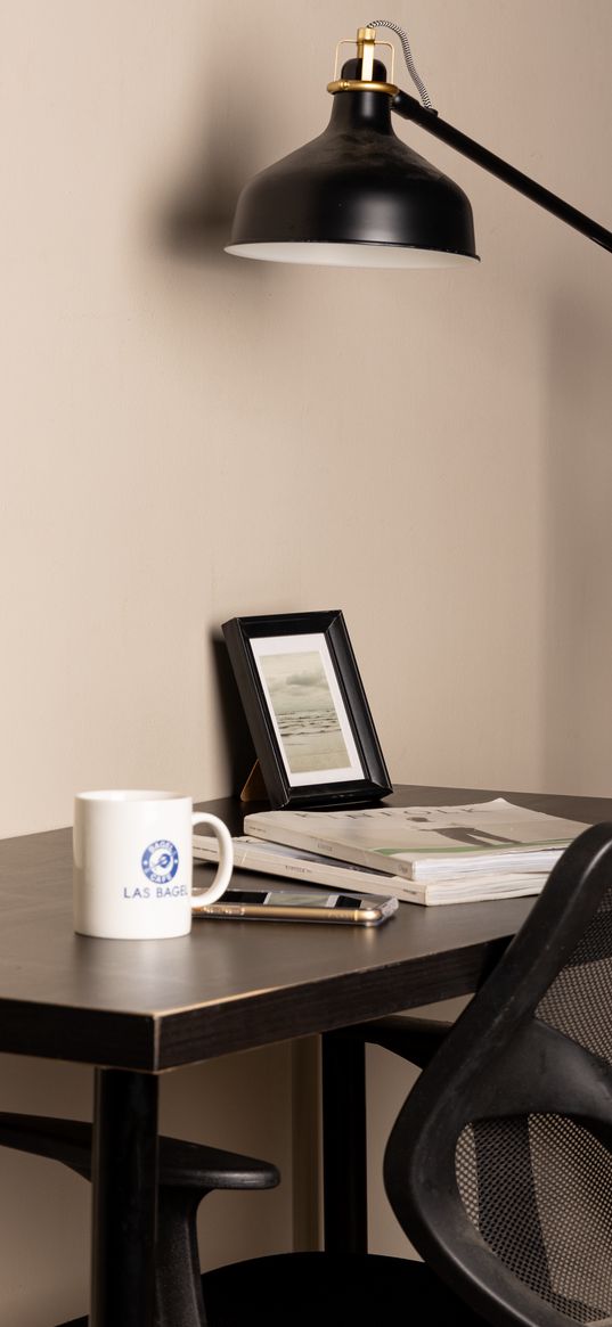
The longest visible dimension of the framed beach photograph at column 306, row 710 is 0.2 meters.
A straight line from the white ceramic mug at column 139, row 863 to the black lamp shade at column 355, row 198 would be 0.7 meters long.
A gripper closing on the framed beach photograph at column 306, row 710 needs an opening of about 0.1 meters.
